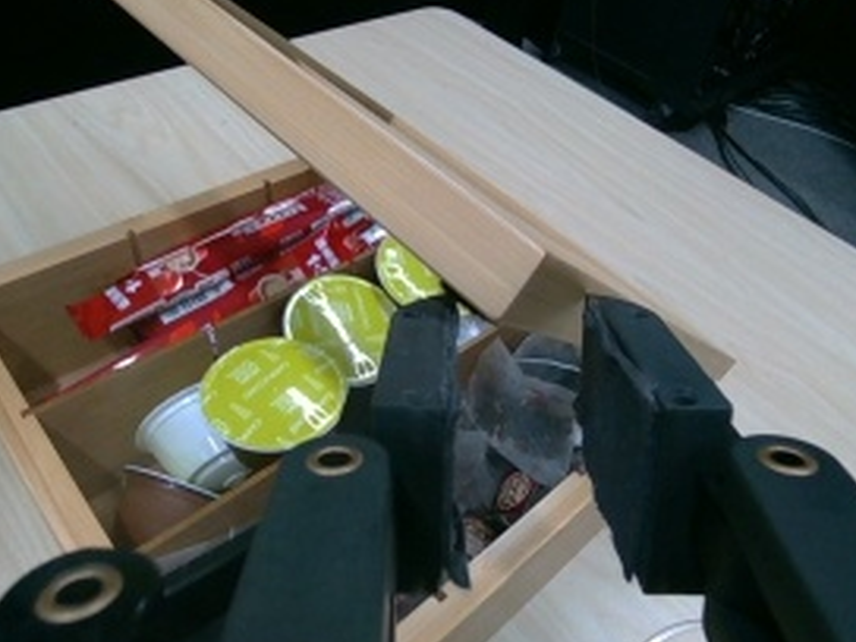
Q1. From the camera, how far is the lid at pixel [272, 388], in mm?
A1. 248 mm, roughly.

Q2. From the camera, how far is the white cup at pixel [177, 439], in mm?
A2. 263 mm, roughly.

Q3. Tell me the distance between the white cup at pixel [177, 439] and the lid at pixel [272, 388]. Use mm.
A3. It comes to 48 mm.

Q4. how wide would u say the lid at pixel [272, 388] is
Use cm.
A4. Around 5.0 cm across.

